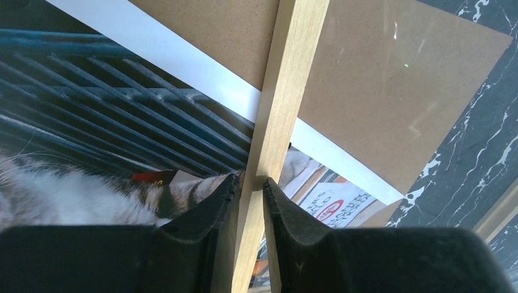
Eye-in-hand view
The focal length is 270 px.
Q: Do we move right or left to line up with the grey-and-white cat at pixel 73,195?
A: Left.
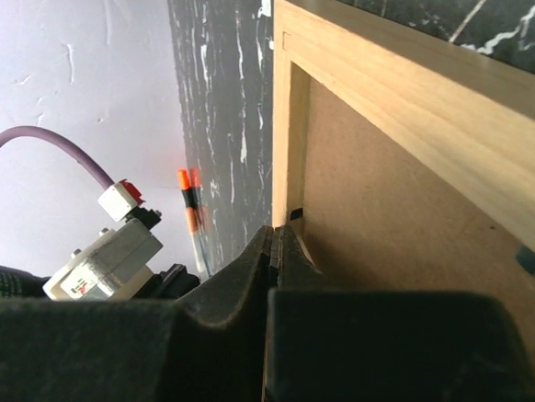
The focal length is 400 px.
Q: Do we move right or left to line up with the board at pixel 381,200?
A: Right.
